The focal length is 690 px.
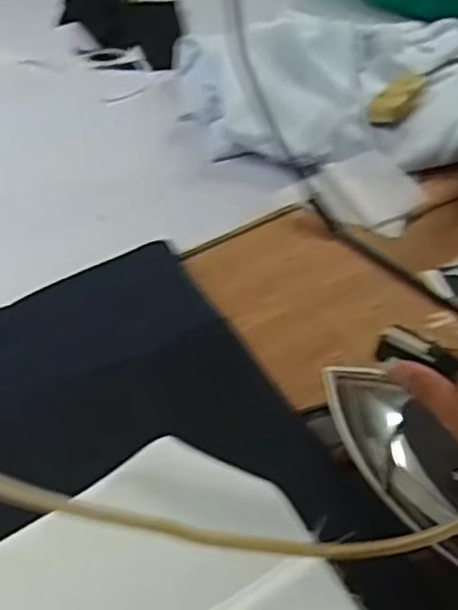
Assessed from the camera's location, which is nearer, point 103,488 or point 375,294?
point 103,488

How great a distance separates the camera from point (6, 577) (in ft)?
1.815

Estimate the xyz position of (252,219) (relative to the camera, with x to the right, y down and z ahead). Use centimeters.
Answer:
(2.6, -9.7, 79.6)

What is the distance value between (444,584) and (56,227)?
0.518 metres

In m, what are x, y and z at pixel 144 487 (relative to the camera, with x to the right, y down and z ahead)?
(-0.071, 0.154, 0.569)

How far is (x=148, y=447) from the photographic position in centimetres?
57.8

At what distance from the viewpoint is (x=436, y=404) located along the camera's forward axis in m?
0.460

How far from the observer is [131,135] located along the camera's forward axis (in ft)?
2.770

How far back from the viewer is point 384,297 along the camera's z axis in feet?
2.399

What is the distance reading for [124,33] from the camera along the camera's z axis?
3.393 ft

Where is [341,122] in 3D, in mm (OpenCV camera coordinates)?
(133, -216, 841)

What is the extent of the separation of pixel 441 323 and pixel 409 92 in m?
0.297

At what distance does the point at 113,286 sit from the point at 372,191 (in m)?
0.331

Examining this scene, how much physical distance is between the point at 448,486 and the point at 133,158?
51.0cm

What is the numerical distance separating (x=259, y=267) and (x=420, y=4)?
1.910 ft

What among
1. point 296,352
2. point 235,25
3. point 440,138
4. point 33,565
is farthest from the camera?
point 440,138

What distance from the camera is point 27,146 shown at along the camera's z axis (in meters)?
0.796

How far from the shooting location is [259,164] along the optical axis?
848 millimetres

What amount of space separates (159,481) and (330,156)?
45.0cm

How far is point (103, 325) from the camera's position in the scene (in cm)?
72.0

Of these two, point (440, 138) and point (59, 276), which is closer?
point (59, 276)

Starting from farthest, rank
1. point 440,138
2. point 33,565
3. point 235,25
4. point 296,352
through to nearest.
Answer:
point 440,138
point 235,25
point 296,352
point 33,565

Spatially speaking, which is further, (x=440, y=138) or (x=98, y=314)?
(x=440, y=138)
